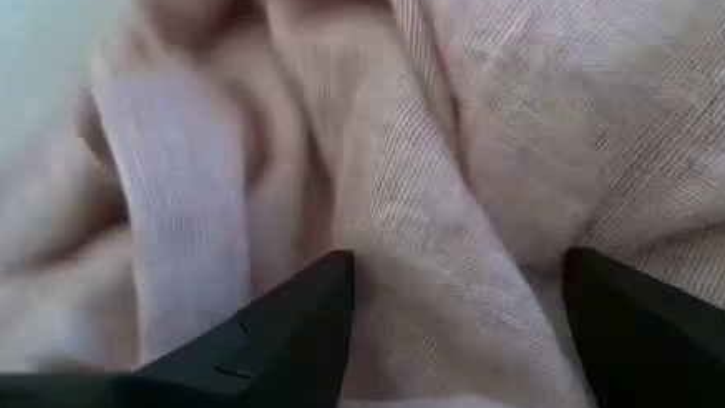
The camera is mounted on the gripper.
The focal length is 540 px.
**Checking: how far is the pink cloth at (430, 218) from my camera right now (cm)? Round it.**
Looks like 10 cm.

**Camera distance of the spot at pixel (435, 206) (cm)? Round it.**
It's about 10 cm away.

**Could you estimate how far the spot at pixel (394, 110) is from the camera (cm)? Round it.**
Roughly 11 cm from the viewpoint.

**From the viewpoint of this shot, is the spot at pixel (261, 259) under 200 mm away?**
Yes

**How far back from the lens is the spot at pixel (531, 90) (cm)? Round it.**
That's 10 cm.

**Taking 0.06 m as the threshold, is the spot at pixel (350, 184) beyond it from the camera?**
Yes

